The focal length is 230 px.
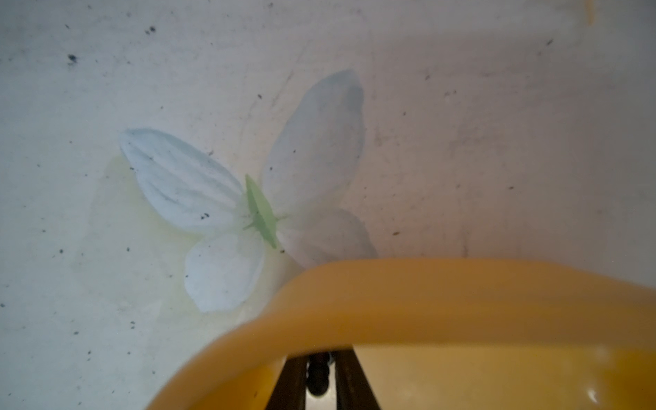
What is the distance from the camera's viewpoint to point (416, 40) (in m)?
0.094

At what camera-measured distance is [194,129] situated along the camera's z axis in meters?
0.099

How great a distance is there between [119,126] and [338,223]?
103 mm

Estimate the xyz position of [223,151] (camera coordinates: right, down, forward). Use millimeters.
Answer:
(-45, -21, 99)

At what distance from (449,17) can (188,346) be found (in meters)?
0.172

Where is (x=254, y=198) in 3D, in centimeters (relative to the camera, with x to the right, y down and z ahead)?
(-3.2, -0.2, 10.1)

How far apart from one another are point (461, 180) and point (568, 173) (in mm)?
40

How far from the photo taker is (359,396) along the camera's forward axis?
62 millimetres

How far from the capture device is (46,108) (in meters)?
0.101

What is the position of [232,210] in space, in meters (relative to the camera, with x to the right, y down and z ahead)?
(-0.042, 0.003, 0.101)

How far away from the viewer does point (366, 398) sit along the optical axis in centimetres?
6.1

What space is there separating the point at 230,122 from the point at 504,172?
11.3 cm

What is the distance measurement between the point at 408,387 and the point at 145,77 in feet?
0.549

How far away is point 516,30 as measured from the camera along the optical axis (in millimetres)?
92

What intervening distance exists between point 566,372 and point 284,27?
173 mm

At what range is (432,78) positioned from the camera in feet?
0.310

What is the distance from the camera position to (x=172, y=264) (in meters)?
0.104

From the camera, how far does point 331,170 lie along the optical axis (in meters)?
0.098
